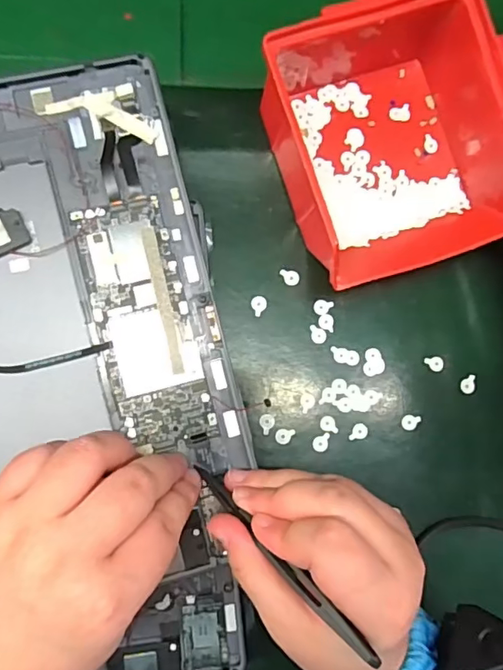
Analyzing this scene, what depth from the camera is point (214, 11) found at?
0.357 metres

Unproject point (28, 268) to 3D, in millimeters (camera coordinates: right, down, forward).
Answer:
(-109, -32, 261)

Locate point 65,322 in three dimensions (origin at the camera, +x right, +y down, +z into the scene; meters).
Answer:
(-0.091, -0.006, 0.260)

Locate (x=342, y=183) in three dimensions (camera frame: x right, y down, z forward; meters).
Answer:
(0.056, -0.093, 0.332)

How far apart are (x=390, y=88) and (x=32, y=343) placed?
26.3cm

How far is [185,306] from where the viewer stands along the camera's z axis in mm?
268

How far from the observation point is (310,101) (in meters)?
0.334

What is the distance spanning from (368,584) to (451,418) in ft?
0.528

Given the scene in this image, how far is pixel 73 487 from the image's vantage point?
202 millimetres

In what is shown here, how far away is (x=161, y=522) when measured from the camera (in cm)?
21.7

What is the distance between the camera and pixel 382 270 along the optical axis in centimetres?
30.2

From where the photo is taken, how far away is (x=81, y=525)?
19.4 centimetres

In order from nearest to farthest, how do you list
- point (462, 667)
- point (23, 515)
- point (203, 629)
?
point (23, 515) < point (462, 667) < point (203, 629)

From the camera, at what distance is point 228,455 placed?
0.869 ft

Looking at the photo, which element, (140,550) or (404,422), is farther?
(404,422)

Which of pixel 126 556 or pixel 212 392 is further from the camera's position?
pixel 212 392

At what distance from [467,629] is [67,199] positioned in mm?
274

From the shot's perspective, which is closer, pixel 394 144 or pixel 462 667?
pixel 462 667

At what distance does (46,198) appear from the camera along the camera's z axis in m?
0.263

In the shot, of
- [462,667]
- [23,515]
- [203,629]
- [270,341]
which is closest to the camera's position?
[23,515]

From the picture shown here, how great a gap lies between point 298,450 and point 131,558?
13.8cm

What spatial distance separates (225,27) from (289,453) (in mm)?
279

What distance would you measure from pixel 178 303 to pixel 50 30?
21.2cm
